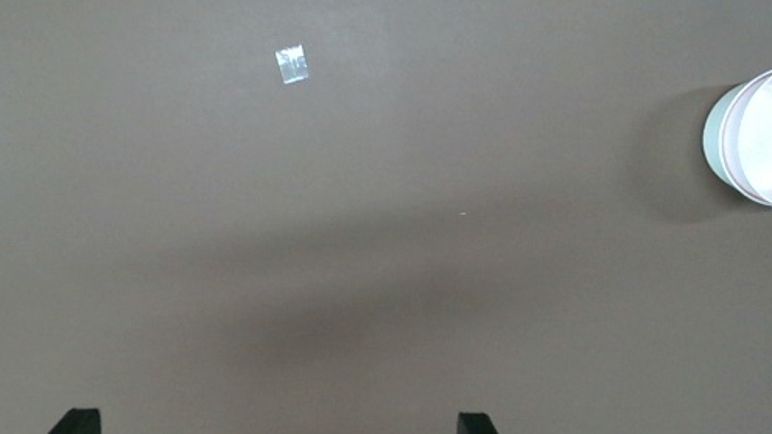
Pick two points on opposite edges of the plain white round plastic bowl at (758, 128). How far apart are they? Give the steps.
Actual size ≈ 10.5 cm
Edges: (757, 77), (757, 201)
Apparent size = 201 - 77 = 124 px
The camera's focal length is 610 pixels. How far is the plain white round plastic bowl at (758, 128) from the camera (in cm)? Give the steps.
Distance = focal length · actual size / apparent size = 610 · 10.5 / 124 = 51.7 cm
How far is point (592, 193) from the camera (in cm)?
55.3
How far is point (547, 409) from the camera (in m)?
0.581
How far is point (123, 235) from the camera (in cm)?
57.0
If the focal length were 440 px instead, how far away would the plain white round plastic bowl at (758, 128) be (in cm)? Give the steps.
Distance = focal length · actual size / apparent size = 440 · 10.5 / 124 = 37.3 cm
